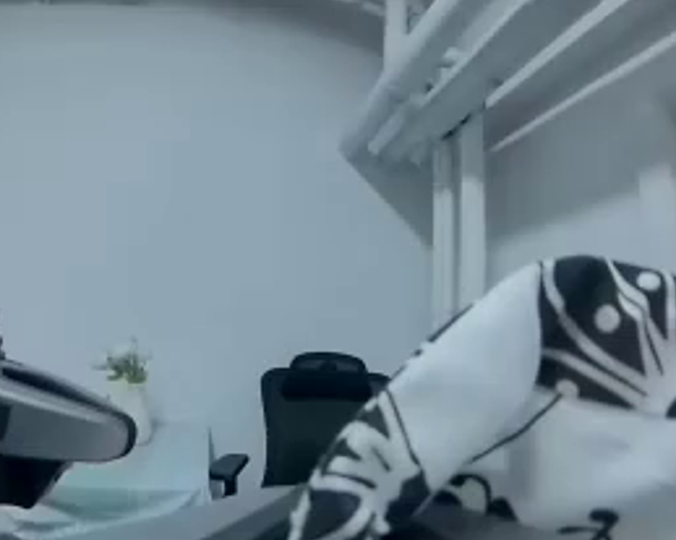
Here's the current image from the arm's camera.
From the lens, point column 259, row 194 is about 1.69 metres away.
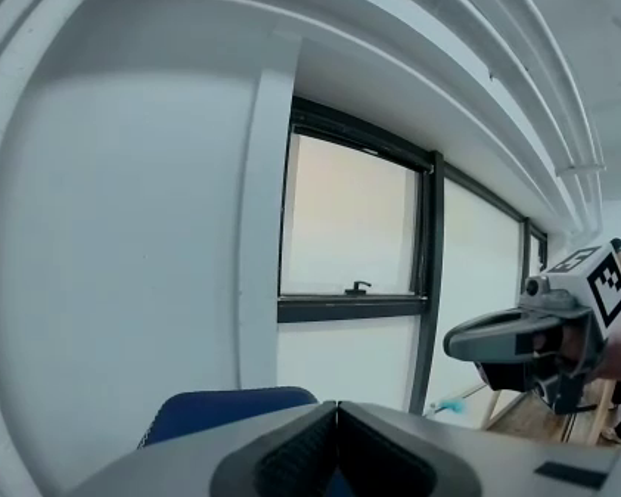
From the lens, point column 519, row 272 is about 1.73 metres away.
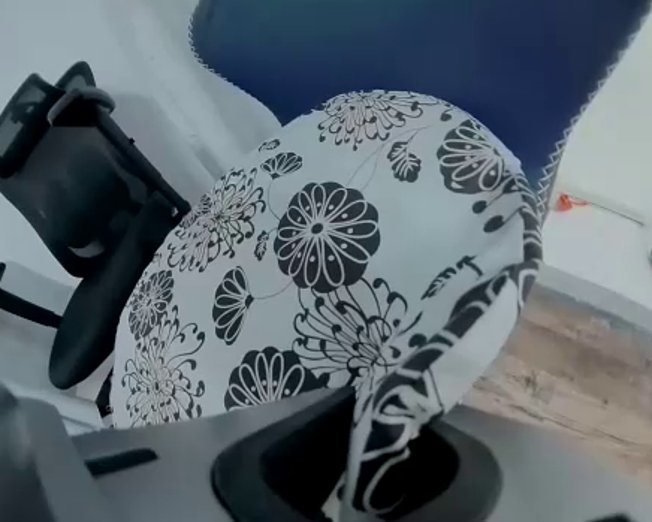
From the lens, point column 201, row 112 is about 0.52 metres away.
